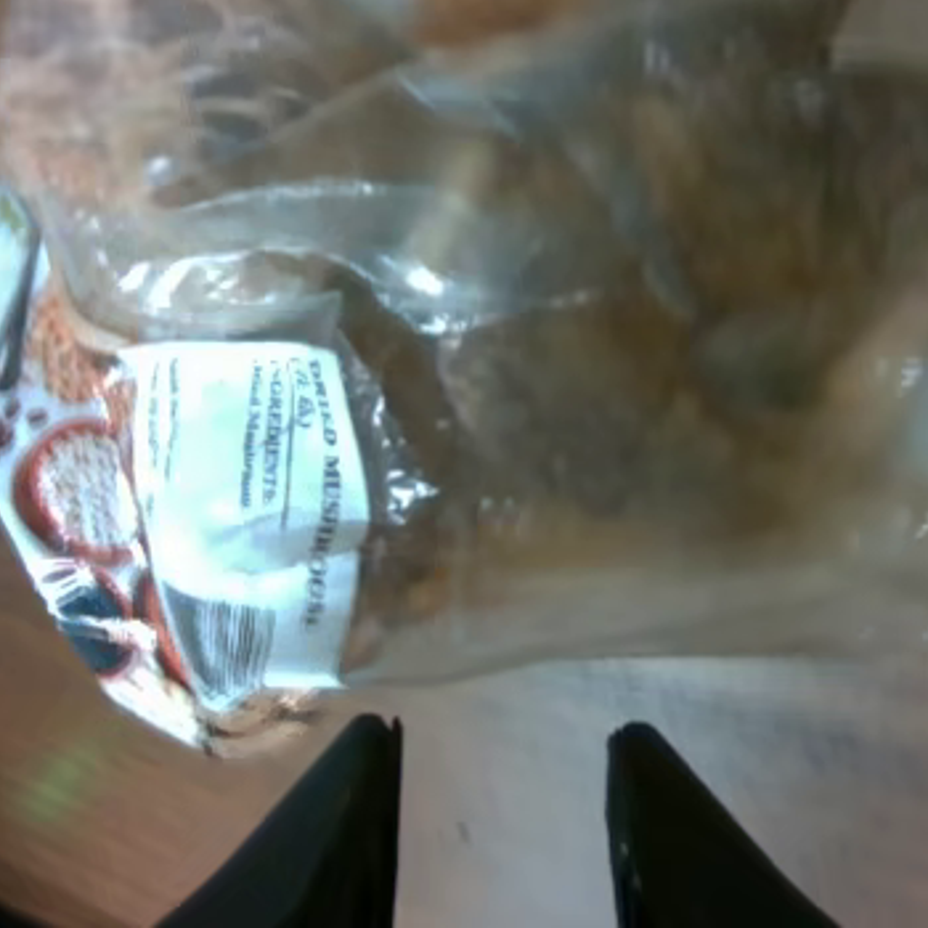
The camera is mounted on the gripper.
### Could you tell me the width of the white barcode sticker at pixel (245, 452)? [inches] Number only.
1.1

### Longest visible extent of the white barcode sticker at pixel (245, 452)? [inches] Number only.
1.8

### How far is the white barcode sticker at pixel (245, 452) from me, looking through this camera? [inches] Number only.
4.0

